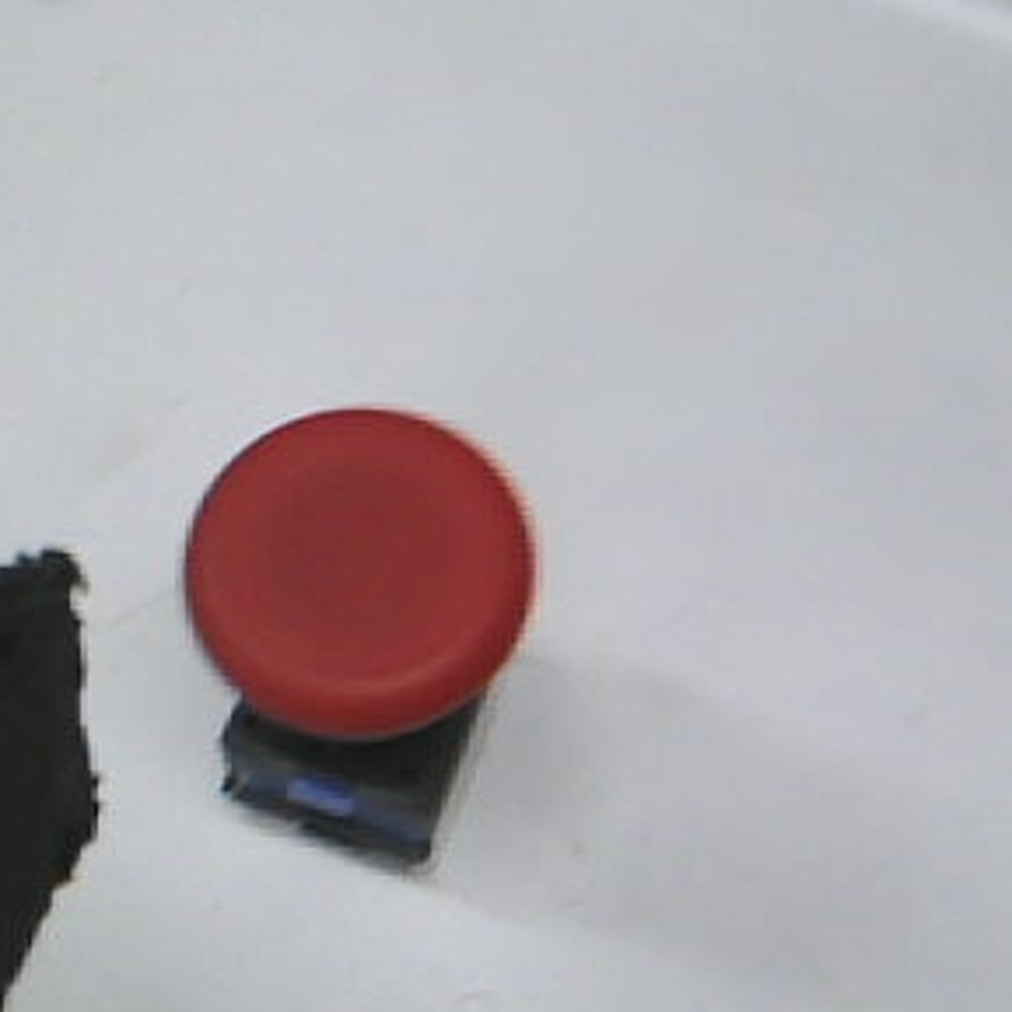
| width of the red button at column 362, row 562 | 3.7 cm |
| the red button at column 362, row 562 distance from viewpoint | 19.0 cm |
